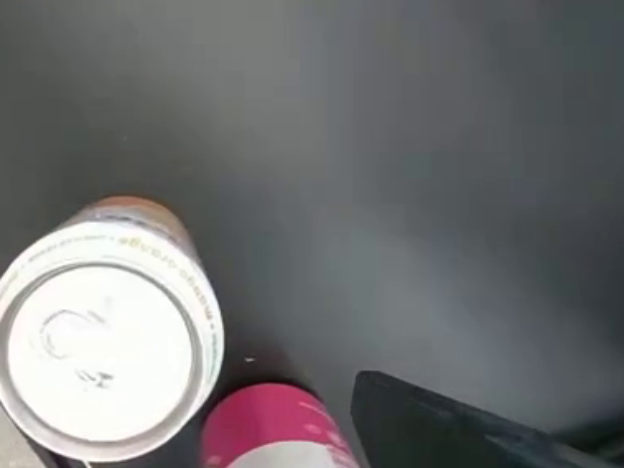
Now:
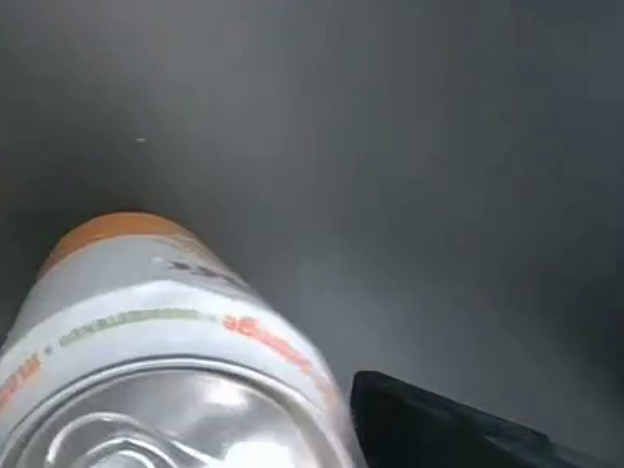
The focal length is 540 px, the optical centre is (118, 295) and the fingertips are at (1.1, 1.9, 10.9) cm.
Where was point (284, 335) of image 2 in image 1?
[170, 255]
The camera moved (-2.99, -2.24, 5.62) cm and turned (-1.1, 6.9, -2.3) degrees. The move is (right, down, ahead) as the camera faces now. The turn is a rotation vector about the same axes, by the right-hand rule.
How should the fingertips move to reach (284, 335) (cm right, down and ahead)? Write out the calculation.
Match in image 1: (170, 255)
Lens distortion: small
Without the rotation = (170, 255) rotated by (1.1, -6.9, 2.3) degrees = (107, 246)
Disparity in x = 107 − 284 = -177 px
Pixels from centre = 107 − 118 = -11 px
Depth = (focal length × move right − pixels from centre × move ahead) ÷ disparity = (540 × (-2.99) − (-11) × 5.62) ÷ (-177) = (-1614.6 − (-61.82)) ÷ (-177) = -1552.78 ÷ (-177) = 8.8 cm
Right of the camera = (x − centre x) × depth ÷ focal length = (284 − 118) × 8.8 ÷ 540 = 2.7 cm
Down from the camera = (y − centre y) × depth ÷ focal length = (335 − 295) × 8.8 ÷ 540 = 0.7 cm
Offset = (right, down, depth) − fingertips = (2.7, 0.7, 8.8) − (1.1, 1.9, 10.9) = (1.6, -1.2, -2.1) cm
Is that point where the fingertips would close? no
